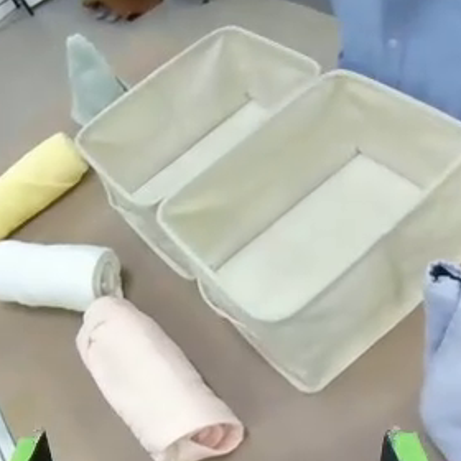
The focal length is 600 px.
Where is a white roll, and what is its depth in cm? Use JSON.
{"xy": [35, 275], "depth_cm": 75.3}
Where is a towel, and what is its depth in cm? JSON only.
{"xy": [145, 377], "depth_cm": 59.8}
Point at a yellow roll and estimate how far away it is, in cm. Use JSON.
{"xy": [25, 190], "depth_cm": 89.3}
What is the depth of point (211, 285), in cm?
57.6
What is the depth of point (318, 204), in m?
0.73
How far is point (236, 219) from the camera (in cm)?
70.2
